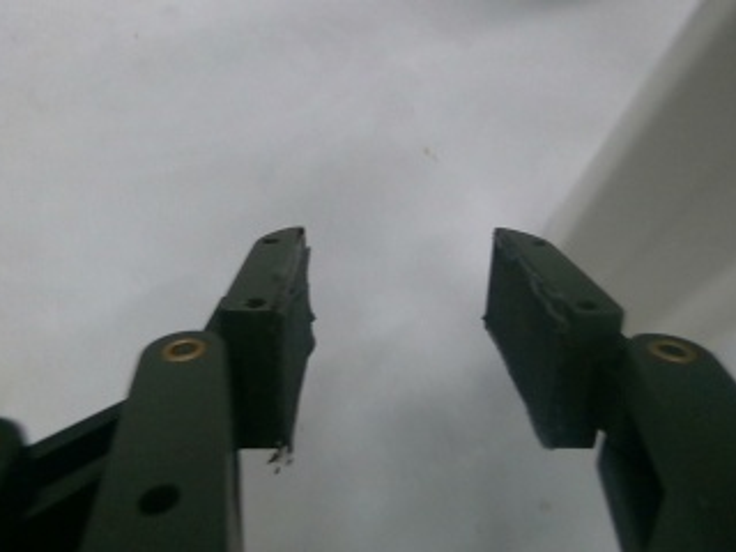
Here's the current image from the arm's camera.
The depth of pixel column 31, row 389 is 13.4 cm.
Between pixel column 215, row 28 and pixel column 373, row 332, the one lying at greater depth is pixel column 215, row 28.
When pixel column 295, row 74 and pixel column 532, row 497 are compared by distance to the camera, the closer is pixel column 532, row 497.
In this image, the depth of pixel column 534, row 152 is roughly 17.6 cm.
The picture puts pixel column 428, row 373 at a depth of 13.9 cm.
